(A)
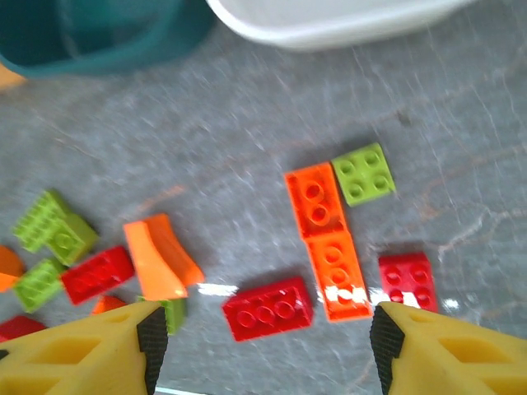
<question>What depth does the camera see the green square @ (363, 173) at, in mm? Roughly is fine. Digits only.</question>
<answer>206</answer>
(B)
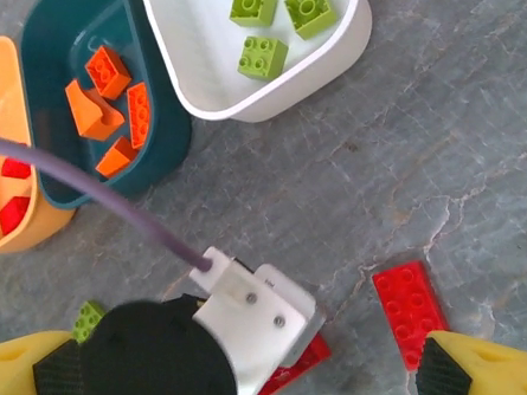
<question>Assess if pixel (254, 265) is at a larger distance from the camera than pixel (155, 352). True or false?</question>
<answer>True</answer>
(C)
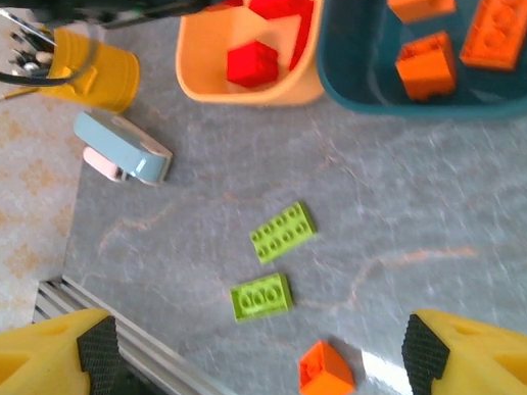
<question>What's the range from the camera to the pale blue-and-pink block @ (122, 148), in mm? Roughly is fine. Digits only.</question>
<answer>462</answer>
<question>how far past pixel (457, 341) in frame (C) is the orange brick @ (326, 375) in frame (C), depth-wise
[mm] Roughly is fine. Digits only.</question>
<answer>230</answer>
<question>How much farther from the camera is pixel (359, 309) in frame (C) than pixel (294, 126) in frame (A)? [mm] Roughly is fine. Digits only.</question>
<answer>90</answer>
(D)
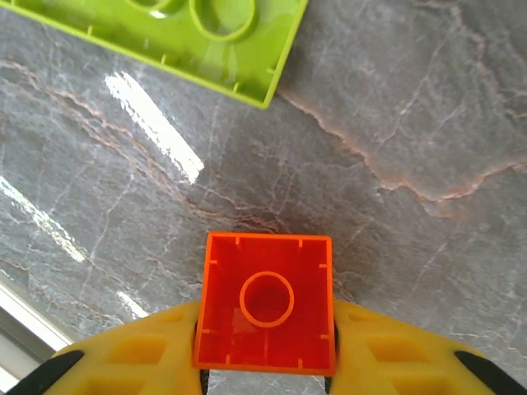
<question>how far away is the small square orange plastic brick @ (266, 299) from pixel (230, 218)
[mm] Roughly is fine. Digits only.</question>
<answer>25</answer>
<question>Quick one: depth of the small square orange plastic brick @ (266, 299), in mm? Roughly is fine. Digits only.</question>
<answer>90</answer>
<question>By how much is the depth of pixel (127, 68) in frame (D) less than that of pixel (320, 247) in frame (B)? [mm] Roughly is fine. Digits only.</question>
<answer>278</answer>
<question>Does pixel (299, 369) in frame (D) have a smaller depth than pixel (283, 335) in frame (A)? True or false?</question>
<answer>True</answer>
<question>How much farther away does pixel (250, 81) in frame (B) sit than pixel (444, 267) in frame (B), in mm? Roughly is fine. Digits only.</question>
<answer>89</answer>
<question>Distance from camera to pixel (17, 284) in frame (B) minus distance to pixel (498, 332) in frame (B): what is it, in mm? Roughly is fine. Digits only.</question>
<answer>262</answer>
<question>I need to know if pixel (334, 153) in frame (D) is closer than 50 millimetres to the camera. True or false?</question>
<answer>False</answer>
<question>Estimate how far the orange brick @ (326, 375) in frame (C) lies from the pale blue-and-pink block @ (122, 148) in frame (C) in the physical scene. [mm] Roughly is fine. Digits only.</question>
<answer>326</answer>
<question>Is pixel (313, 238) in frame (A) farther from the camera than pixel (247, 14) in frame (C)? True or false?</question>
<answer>False</answer>
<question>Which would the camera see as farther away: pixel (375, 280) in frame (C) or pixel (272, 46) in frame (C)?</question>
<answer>pixel (272, 46) in frame (C)</answer>
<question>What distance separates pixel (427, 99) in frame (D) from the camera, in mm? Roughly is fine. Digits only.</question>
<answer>78</answer>
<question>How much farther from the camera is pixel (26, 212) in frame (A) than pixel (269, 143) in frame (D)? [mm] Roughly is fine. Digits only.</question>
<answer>236</answer>
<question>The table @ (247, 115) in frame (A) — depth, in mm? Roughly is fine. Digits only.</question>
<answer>242</answer>
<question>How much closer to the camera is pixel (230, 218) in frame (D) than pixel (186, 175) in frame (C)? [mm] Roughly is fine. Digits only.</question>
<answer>372</answer>
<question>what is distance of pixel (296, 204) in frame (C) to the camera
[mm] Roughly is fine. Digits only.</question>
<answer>356</answer>
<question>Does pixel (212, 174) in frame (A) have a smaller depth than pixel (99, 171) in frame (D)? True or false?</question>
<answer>False</answer>
